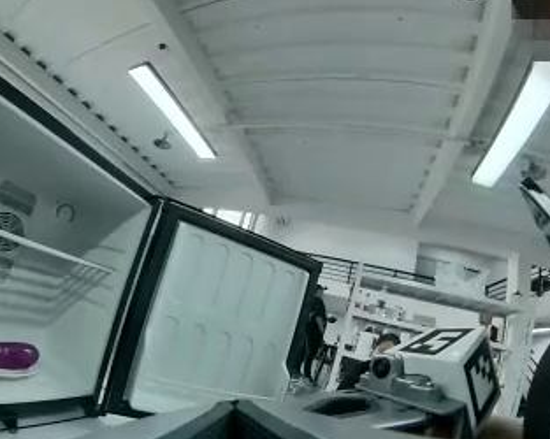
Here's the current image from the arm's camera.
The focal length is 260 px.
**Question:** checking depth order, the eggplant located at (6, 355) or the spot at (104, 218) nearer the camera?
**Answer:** eggplant located at (6, 355)

